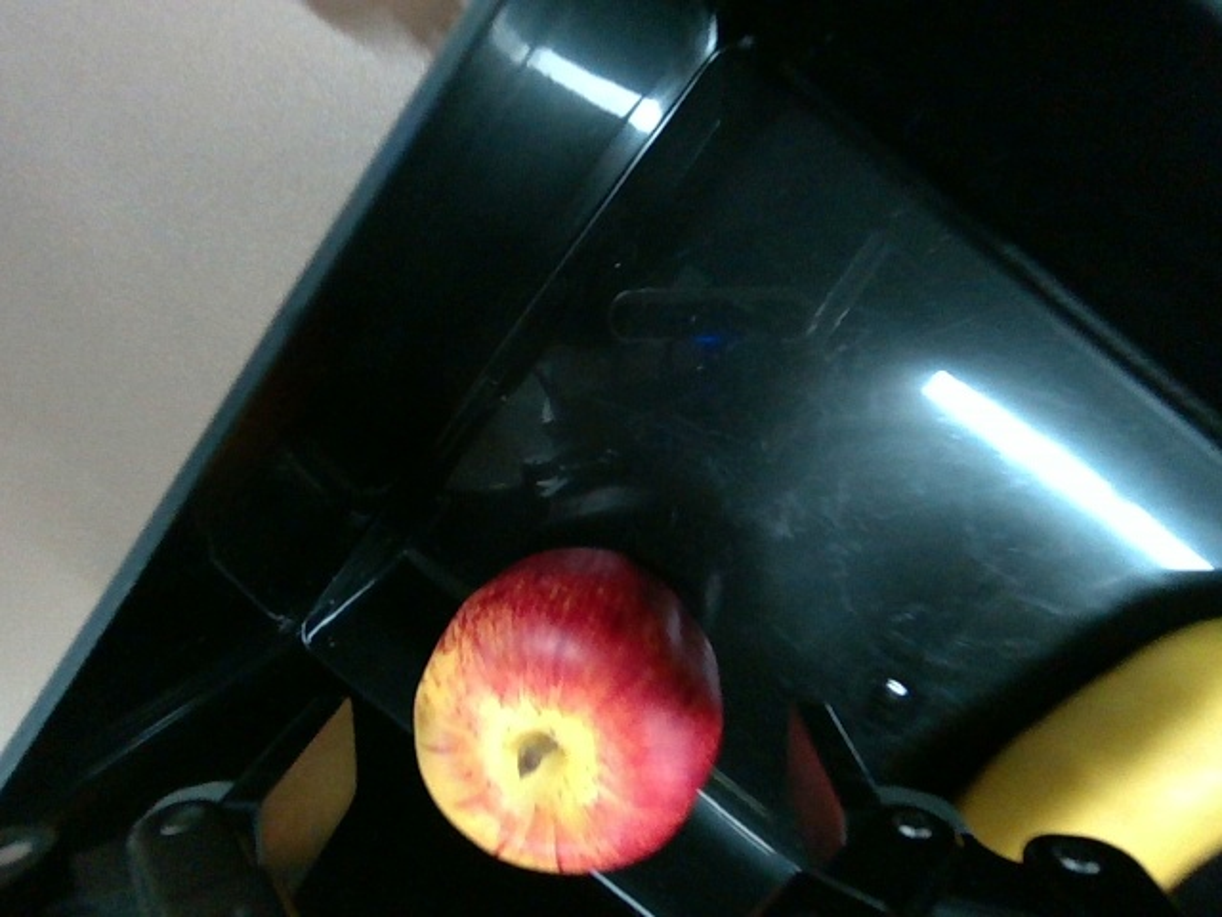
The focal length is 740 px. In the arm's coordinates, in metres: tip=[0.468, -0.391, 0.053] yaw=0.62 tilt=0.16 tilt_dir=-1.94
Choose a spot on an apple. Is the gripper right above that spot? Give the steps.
Apple: pixel (568, 709)
Going straight down, the gripper lands at: (570, 746)
Gap right in the picture ≈ 0.001 m
Gap up in the picture ≈ 0.013 m
Picture right, in the arm's axes = (cos(yaw), sin(yaw)) = (cos(0.62), sin(0.62)) = (0.814, 0.581)
Picture up, in the arm's axes = (-sin(yaw), cos(yaw)) = (-0.581, 0.814)
Move = gap right * picture right + gap up * picture up = 0.001 * (0.814, 0.581) + 0.013 * (-0.581, 0.814) = (-0.007, 0.011) m
Goal = tip + move = (0.468, -0.391) + (-0.007, 0.011) = (0.461, -0.380) m
Length of the move = sqrt((-0.007)^2 + 0.011^2) = 0.013 m
Lined up (within 0.02 m)? 0.013 < 0.02, so yes
